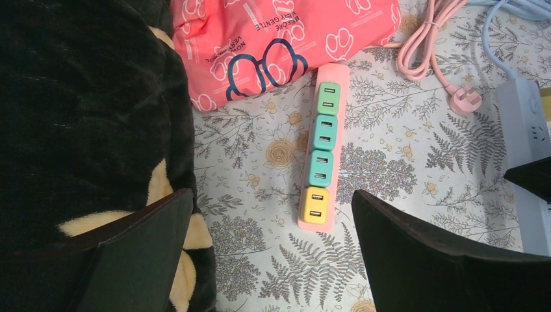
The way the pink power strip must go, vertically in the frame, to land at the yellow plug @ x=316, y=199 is down.
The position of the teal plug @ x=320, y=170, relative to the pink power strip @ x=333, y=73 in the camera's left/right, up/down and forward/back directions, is 1.2 inches to the left, 5.2 inches down and 2.9 inches back.
